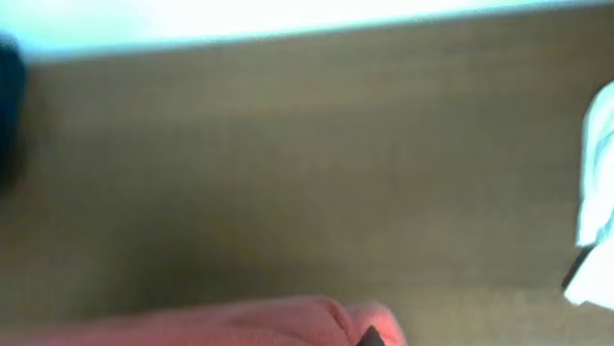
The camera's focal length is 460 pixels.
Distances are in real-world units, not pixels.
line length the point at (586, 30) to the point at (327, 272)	51.7 cm.
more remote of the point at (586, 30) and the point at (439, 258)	The point at (586, 30).
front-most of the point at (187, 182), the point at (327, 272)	The point at (327, 272).
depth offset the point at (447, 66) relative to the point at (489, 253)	12.4 cm.
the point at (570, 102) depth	60.9 cm.
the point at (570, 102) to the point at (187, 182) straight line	53.5 cm.
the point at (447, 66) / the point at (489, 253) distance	28.1 cm.
